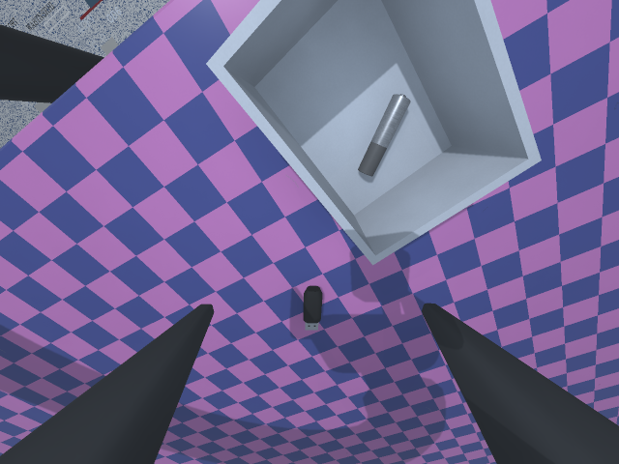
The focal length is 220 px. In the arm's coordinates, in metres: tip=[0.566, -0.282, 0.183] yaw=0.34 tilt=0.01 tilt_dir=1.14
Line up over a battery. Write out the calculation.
Battery: at (384, 133)
Going straight down, the gripper lands at: (311, 220)
Offset right in the image ≈ 0.039 m
Offset up in the image ≈ 0.059 m
Image right, in the arm's axes = (cos(yaw), sin(yaw)) = (cos(0.34), sin(0.34)) = (0.943, 0.333)
Image up, in the arm's axes = (-sin(yaw), cos(yaw)) = (-0.333, 0.943)
Move = offset right · image right + offset up · image up = 0.039 · (0.943, 0.333) + 0.059 · (-0.333, 0.943) = (0.017, 0.069) m
Goal = tip + move = (0.566, -0.282) + (0.017, 0.069) = (0.583, -0.213) m
Length of the move = √(0.017² + 0.069²) = 0.071 m
Lined up already (within 0.02 m)? 0.071 ≥ 0.02, so no
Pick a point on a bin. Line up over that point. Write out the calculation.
Bin: at (350, 91)
Going straight down, the gripper lands at: (311, 220)
Offset right in the image ≈ 0.020 m
Offset up in the image ≈ 0.081 m
Image right, in the arm's axes = (cos(yaw), sin(yaw)) = (cos(0.34), sin(0.34)) = (0.943, 0.333)
Image up, in the arm's axes = (-sin(yaw), cos(yaw)) = (-0.333, 0.943)
Move = offset right · image right + offset up · image up = 0.020 · (0.943, 0.333) + 0.081 · (-0.333, 0.943) = (-0.008, 0.083) m
Goal = tip + move = (0.566, -0.282) + (-0.008, 0.083) = (0.558, -0.199) m
Length of the move = √((-0.008)² + 0.083²) = 0.083 m
Lined up already (within 0.02 m)? 0.083 ≥ 0.02, so no
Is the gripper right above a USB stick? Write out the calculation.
USB stick: at (312, 307)
Going straight down, the gripper lands at: (311, 220)
Offset right in the image ≈ 0.001 m
Offset up in the image ≈ -0.076 m
Image right, in the arm's axes = (cos(yaw), sin(yaw)) = (cos(0.34), sin(0.34)) = (0.943, 0.333)
Image up, in the arm's axes = (-sin(yaw), cos(yaw)) = (-0.333, 0.943)
Move = offset right · image right + offset up · image up = 0.001 · (0.943, 0.333) + (-0.076) · (-0.333, 0.943) = (0.026, -0.071) m
Goal = tip + move = (0.566, -0.282) + (0.026, -0.071) = (0.592, -0.353) m
Length of the move = √(0.026² + (-0.071)²) = 0.076 m
Lined up (within 0.02 m)? 0.076 ≥ 0.02, so no
